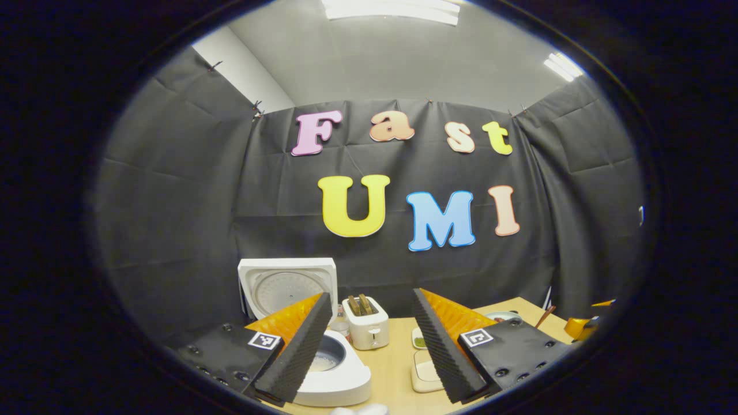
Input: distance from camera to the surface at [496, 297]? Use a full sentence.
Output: The surface at [496, 297] is at a depth of 0.789 m.
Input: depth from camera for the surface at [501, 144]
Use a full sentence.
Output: The estimated depth of the surface at [501, 144] from the camera is 0.930 m.
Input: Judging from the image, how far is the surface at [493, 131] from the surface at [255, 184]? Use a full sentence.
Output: From the surface at [493, 131] to the surface at [255, 184] it is 1.586 m.
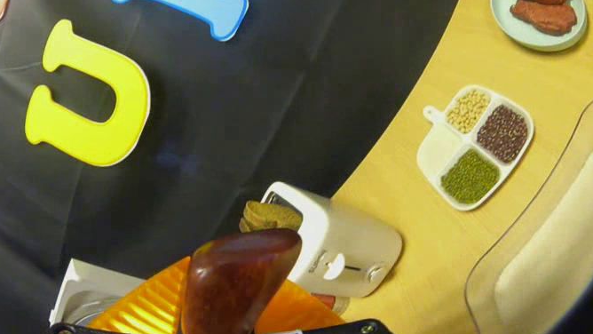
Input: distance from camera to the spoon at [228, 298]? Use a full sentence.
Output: The spoon at [228, 298] is at a depth of 0.066 m.
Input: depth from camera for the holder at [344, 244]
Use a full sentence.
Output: The estimated depth of the holder at [344, 244] from the camera is 0.320 m.
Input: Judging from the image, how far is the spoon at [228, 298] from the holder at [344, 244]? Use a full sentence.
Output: From the spoon at [228, 298] to the holder at [344, 244] it is 0.272 m.
